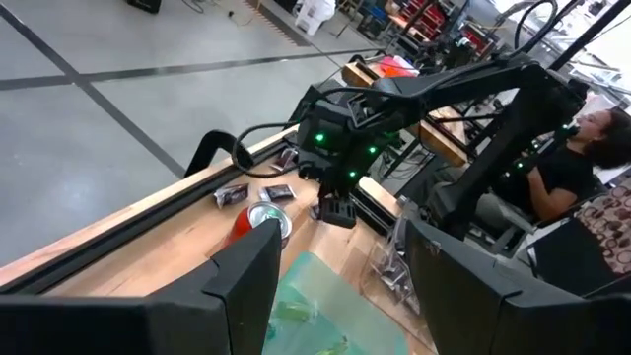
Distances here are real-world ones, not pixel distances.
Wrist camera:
How much is the distance from the spot at (203,330) to the spot at (412,225)? Roughly is fine.
69 millimetres
Of the spot at (27,19) and the spot at (412,225), which sits deeper in the scene?
the spot at (27,19)
Checking: how far is the spot at (203,330) from my camera right now? Roughly is fine.
48 millimetres
Which is closest to the camera between the spot at (50,42) and the spot at (377,145)?
the spot at (377,145)
